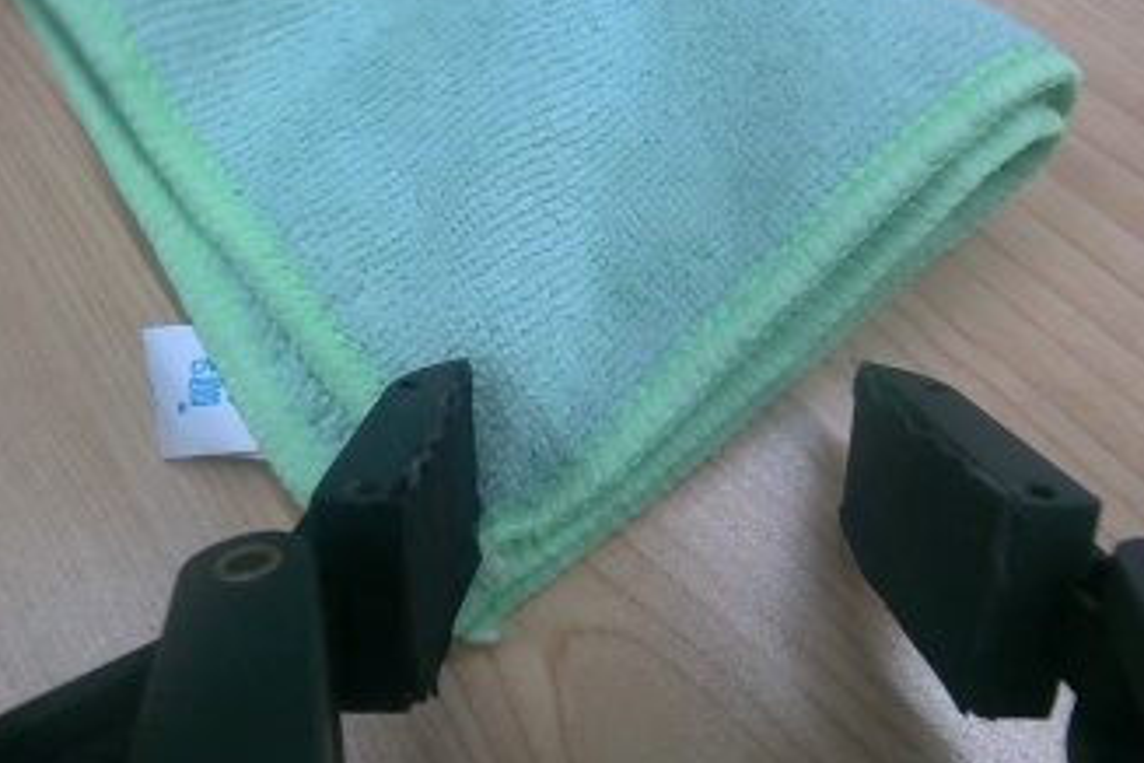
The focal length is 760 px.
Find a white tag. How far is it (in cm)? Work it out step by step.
Position in the image: (197, 421)
Edges: (188, 325), (210, 453)
Span in pixels = sqrt((210 - 188)**2 + (453 - 325)**2) = 130 px
Real span ~ 2.2 cm
Depth = focal length * real span / span in pixels = 760 * 2.2 / 130 = 12.9 cm
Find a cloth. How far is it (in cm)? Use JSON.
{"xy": [596, 176], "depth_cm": 10.5}
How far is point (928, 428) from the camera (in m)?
0.077
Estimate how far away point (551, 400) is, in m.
0.094
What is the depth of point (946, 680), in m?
0.074
